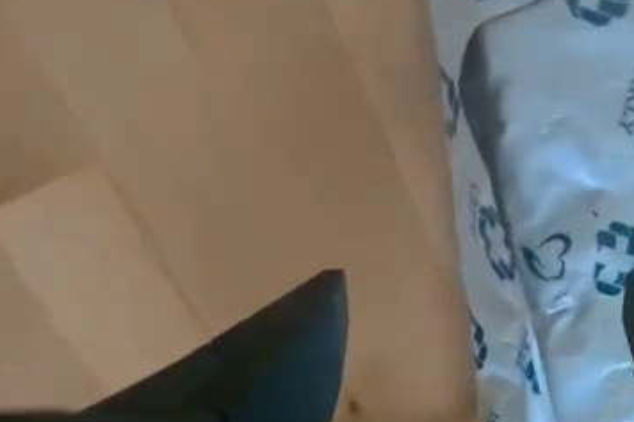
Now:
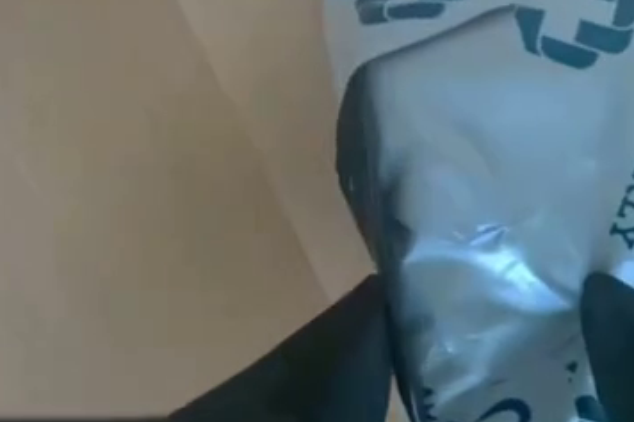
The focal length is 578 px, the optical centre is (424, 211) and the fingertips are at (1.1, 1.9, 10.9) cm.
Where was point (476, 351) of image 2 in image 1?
[541, 201]
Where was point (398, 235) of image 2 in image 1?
[496, 125]
